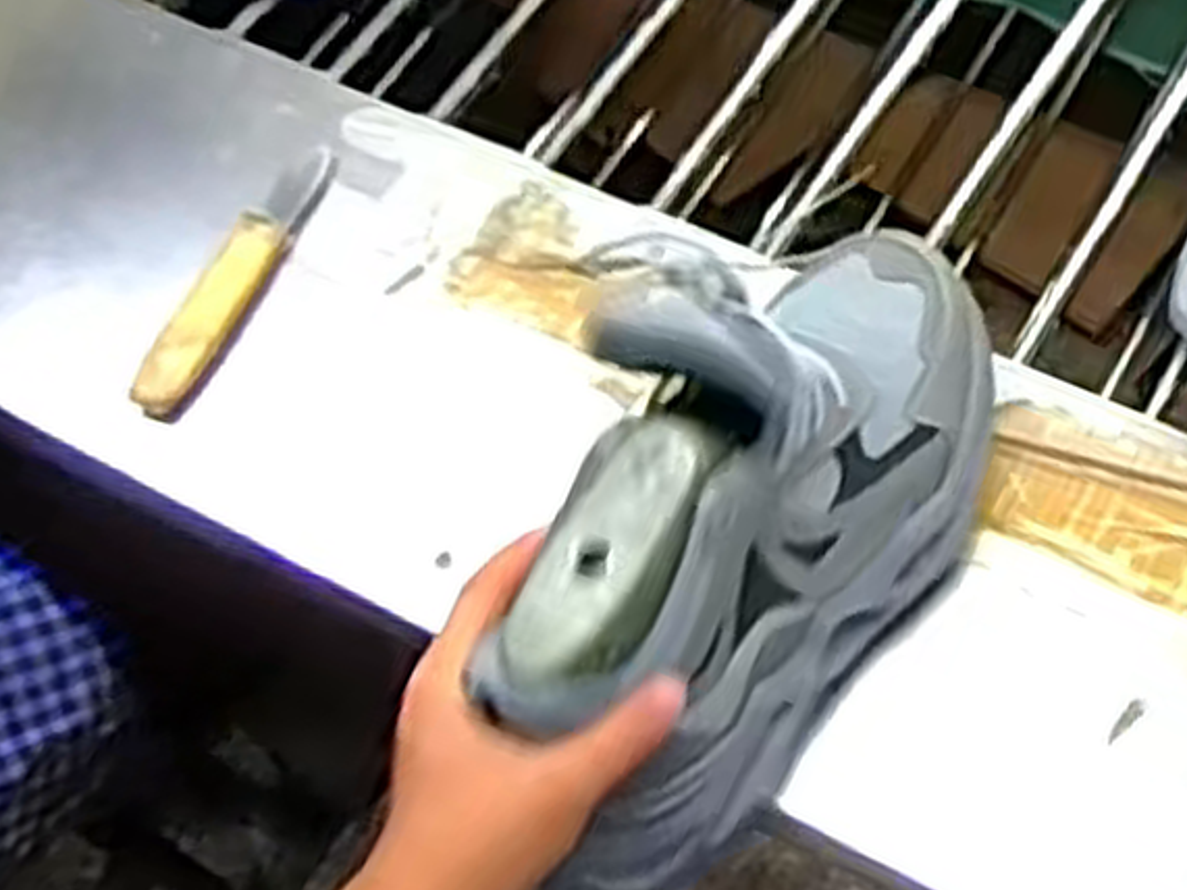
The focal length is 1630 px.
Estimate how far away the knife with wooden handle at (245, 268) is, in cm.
79.4
